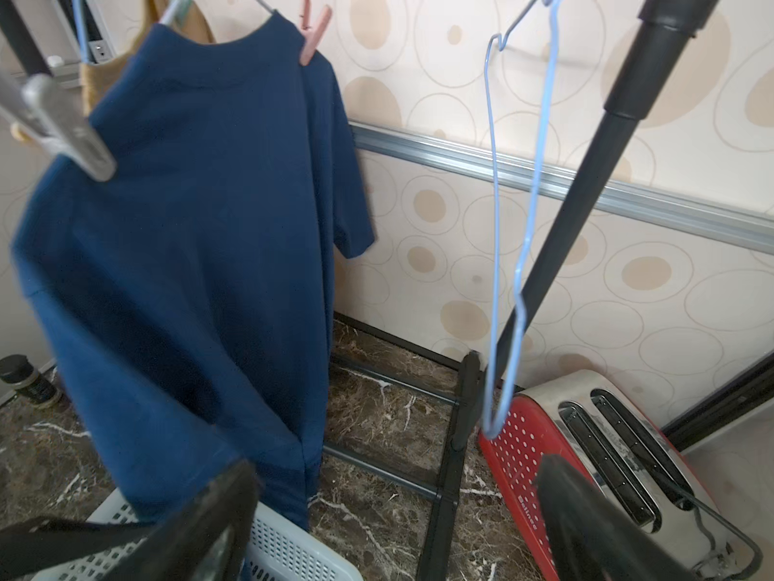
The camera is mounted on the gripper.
Prompt: With col = int(2 * x / width), which index would the navy t-shirt at (176, 263) get, column 1 or column 0?
Options: column 0 | column 1
Response: column 0

Prompt: To decrease the gap between the white clothespin at (35, 105) and the pink clothespin at (312, 33) by moving only the white clothespin at (35, 105), do I sweep it left or right in the image?
Options: left | right
Response: right

Prompt: Drag the white clothespin at (35, 105) horizontally toward the nearest side edge of the frame. Which of its sides is at the front, right or left?
Options: left | right
Response: left

Prompt: Moving the white clothespin at (35, 105) and the pink clothespin at (312, 33) only sideways so that one eclipses the other as seen from the camera, which does the eclipsing, the white clothespin at (35, 105) or the pink clothespin at (312, 33)?
Options: the pink clothespin | the white clothespin
Response: the white clothespin

